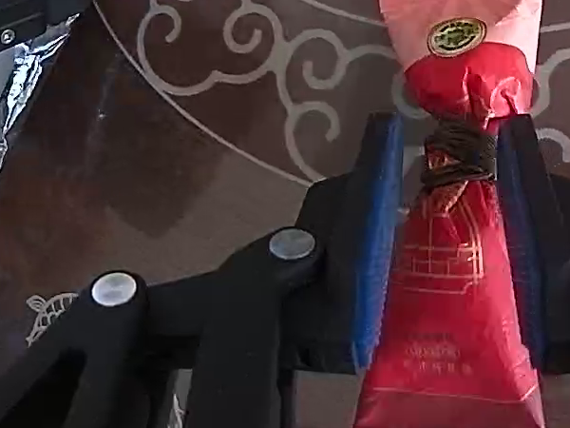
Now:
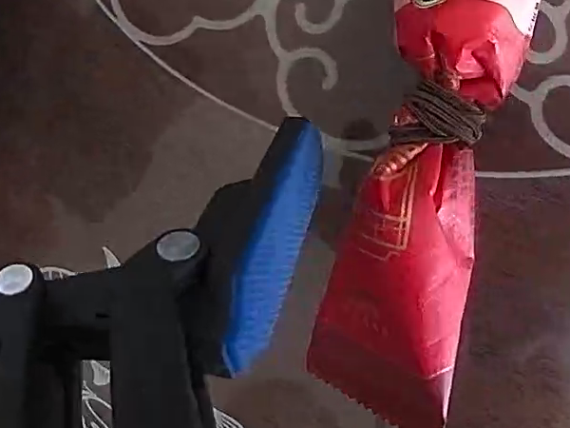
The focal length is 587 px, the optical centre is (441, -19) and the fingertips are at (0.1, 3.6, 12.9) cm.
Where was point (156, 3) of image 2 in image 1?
[179, 57]
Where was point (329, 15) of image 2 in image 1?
[333, 72]
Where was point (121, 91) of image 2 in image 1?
[147, 137]
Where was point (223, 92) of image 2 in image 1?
[239, 140]
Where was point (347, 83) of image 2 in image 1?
[347, 134]
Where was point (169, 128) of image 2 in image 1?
[195, 169]
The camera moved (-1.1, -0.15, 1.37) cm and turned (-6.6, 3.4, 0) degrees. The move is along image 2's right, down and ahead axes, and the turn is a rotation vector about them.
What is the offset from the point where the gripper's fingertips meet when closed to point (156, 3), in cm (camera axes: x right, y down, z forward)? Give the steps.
Match in image 1: (179, 57)
Lens distortion: too large to triangulate
Depth by eye ≈ 15.0 cm
Right of the camera ≈ -8.0 cm
Down from the camera ≈ 0.6 cm
From the fingertips = (right, down, depth) - fingertips = (-8.0, 0.6, 15.0) - (0.1, 3.6, 12.9) = (-8.1, -3.0, 2.1) cm
If I closed now, would that point be between the fingertips? no
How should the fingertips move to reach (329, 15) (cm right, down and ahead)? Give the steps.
Match in image 1: (333, 72)
Lens distortion: small
Corrected for the turn = (333, 72) rotated by (6.6, -3.4, 0) degrees = (298, 4)
Disparity in x = 298 - 329 = -31 px
Pixels from centre = 298 - 441 = -143 px
Depth = (focal length × move right - pixels from centre × move ahead) / disparity = (587 × (-1.1) - (-143) × 1.37) / (-31) = (-645.7 - (-195.91)) / (-31) = -449.79 / (-31) = 14.5 cm
Right of the camera = (x - centre x) × depth / focal length = (329 - 441) × 14.5 / 587 = -2.8 cm
Down from the camera = (y - centre y) × depth / focal length = (15 - (-19)) × 14.5 / 587 = 0.8 cm
From the fingertips = (right, down, depth) - fingertips = (-2.8, 0.8, 14.5) - (0.1, 3.6, 12.9) = (-2.9, -2.8, 1.6) cm
If I closed now, would that point be between the fingertips? no
